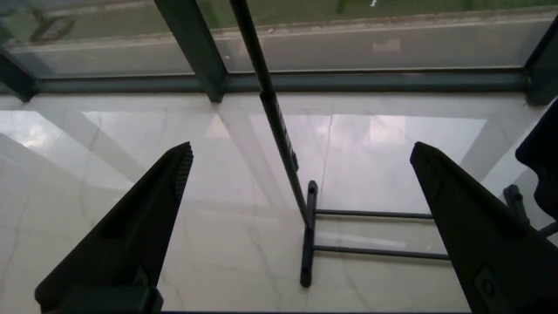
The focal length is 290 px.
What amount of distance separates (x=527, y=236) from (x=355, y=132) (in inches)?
44.44

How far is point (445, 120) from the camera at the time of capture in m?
1.176

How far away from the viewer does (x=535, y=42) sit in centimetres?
108.8

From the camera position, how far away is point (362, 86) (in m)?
1.306

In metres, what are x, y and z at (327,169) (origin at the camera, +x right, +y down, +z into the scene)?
(0.209, 0.054, 1.180)

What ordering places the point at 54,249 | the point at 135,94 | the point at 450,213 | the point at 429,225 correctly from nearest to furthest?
the point at 450,213
the point at 429,225
the point at 54,249
the point at 135,94

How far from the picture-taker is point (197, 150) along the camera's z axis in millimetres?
1353

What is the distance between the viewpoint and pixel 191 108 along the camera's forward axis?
148.6 cm

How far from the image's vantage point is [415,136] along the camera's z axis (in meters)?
1.164

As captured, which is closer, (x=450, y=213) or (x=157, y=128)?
(x=450, y=213)

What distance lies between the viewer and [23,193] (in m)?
1.423

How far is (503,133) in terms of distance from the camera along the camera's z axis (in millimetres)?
1099

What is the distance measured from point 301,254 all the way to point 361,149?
49.1cm

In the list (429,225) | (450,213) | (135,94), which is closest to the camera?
(450,213)

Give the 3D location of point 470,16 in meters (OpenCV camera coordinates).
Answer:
(0.707, -0.513, 1.033)

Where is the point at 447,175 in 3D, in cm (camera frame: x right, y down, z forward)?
(11.4, 1.3, 18.9)

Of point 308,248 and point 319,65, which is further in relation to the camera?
point 319,65

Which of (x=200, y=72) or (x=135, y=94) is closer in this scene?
(x=200, y=72)

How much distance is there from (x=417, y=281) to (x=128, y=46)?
1602 mm

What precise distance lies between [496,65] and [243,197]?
1200mm

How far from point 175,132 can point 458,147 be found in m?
1.264

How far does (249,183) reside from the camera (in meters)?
1.222

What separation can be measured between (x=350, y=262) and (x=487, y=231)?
917mm
